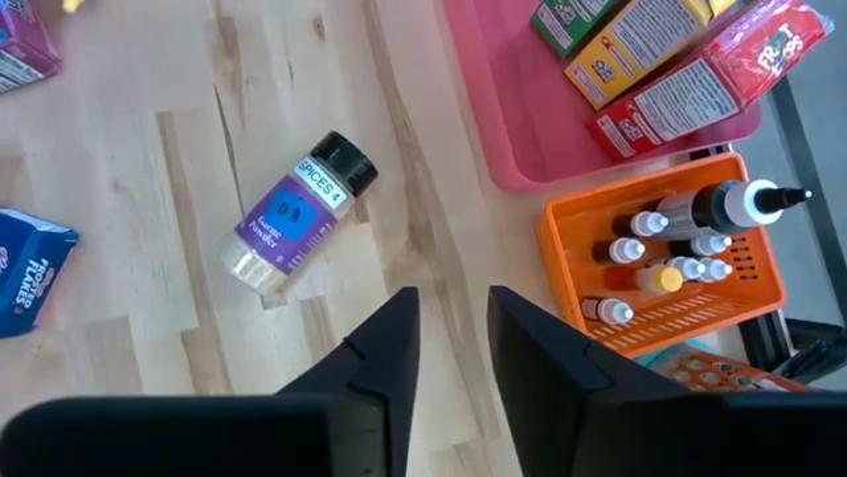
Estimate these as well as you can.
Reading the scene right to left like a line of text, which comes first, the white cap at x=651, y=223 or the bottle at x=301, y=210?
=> The white cap
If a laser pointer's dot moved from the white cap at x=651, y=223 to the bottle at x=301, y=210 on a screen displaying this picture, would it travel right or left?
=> Left
